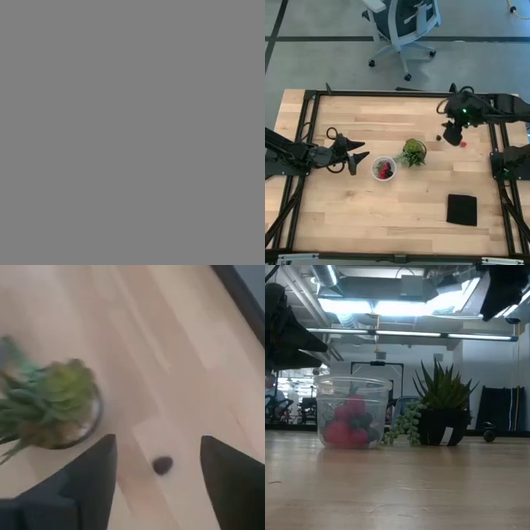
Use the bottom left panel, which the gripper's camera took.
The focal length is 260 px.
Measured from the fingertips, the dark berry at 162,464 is 25 cm away.
